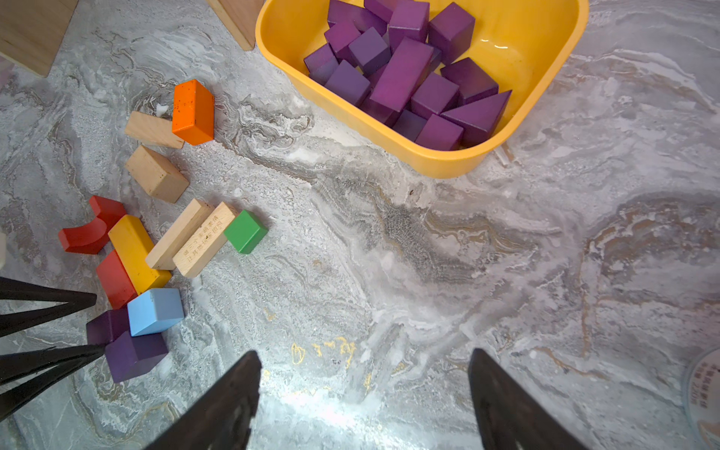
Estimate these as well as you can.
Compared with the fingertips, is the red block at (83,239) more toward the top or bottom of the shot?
The red block at (83,239) is nearer the top of the shot than the fingertips.

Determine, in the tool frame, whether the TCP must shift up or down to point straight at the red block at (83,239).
You'd move down.

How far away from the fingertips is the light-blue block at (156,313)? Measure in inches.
About 9.1 in from the light-blue block at (156,313).

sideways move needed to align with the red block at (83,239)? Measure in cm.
31.6 cm left, more or less.

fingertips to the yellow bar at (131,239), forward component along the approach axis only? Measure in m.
0.172 m from the fingertips.

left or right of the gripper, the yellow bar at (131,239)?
Left!

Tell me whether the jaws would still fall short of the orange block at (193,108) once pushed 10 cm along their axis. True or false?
true

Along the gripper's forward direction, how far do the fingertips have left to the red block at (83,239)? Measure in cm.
Close to 18.3 cm.

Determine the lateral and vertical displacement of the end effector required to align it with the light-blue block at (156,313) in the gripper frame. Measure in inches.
It's 7.3 in left and 3.3 in down.

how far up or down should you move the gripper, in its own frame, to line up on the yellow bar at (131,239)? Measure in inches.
It's 2.1 in down in the gripper's frame.

